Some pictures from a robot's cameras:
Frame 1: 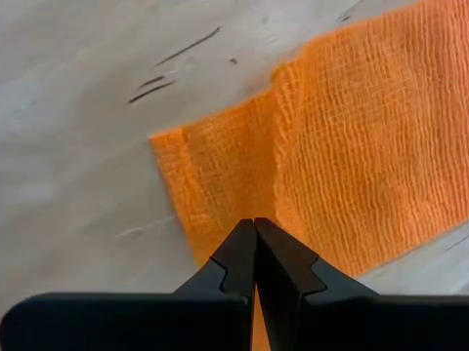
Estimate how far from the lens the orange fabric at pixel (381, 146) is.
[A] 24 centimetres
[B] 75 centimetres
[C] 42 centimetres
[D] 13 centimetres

[D]

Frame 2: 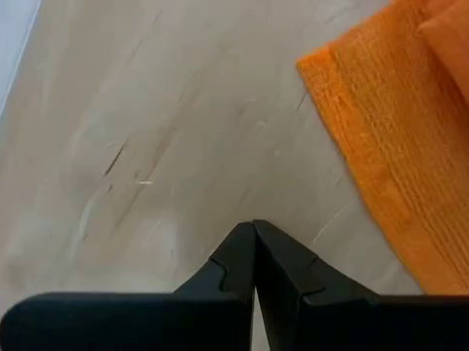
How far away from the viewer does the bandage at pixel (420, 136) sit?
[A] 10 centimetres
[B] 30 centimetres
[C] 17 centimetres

[A]

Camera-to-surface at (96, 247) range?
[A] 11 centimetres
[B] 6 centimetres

[A]

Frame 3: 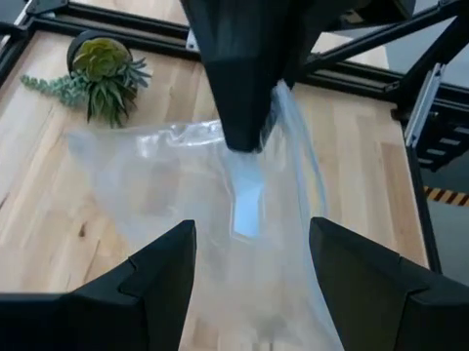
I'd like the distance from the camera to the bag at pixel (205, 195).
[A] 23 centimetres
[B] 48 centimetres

[B]

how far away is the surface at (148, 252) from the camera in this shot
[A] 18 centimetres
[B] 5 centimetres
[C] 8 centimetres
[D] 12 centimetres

[C]

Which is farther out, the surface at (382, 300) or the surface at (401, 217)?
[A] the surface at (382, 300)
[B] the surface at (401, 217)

[B]

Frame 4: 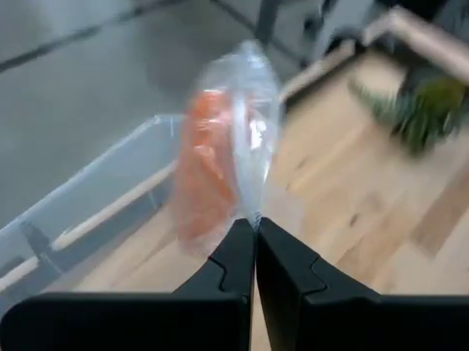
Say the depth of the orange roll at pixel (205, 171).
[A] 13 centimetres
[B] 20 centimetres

[A]

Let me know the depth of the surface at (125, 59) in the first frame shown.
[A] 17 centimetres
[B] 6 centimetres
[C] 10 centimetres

[C]

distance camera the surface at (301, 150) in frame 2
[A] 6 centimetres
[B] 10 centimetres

[B]

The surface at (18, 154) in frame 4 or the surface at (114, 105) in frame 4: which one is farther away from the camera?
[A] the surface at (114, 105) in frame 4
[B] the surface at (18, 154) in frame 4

[A]

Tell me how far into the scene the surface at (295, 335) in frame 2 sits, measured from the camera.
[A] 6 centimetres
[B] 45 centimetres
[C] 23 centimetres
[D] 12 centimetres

[A]

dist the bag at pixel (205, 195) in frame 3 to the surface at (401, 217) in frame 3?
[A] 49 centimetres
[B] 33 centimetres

[B]

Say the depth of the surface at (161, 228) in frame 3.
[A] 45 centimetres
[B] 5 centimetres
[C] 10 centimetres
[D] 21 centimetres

[A]

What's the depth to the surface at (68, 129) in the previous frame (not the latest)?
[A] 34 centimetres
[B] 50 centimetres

[B]

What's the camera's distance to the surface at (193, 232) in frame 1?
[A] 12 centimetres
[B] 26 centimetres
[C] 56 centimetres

[A]

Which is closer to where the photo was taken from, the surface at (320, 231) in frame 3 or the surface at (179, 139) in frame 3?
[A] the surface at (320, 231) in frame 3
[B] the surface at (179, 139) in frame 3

[A]

